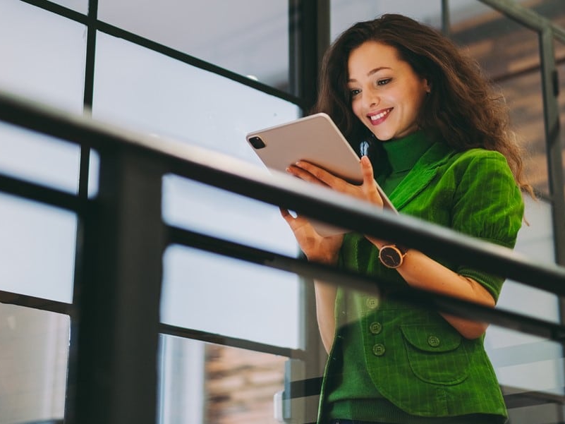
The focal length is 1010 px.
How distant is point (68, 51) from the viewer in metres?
3.26

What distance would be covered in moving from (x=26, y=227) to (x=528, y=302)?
3515mm

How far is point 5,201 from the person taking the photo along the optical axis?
2.17 feet

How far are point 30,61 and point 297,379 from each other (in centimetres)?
216

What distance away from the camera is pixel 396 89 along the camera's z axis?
1.65 meters

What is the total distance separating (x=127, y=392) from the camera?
0.65 m

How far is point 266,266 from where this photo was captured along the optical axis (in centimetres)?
85

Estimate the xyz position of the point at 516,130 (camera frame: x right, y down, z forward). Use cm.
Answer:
(122, -43, 525)

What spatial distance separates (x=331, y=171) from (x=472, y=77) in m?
0.42

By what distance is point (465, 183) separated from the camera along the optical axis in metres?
1.46

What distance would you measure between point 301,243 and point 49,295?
1710mm

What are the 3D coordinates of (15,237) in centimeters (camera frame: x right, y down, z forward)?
(-56, 5, 214)

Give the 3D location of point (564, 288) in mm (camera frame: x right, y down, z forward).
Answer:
(312, 85, 1113)

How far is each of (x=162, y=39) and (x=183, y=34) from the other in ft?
0.35

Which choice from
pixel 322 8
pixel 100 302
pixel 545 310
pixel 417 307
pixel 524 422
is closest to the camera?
pixel 100 302

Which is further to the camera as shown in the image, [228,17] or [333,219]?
[228,17]

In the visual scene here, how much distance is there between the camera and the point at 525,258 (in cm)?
105

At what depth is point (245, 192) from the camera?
746 millimetres

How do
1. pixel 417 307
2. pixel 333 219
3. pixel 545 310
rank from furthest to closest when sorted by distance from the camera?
pixel 545 310 → pixel 417 307 → pixel 333 219

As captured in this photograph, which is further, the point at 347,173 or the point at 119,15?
the point at 119,15

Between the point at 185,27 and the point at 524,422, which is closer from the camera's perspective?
the point at 524,422

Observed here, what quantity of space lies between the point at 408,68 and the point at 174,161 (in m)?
1.05

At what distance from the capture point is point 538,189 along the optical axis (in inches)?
204
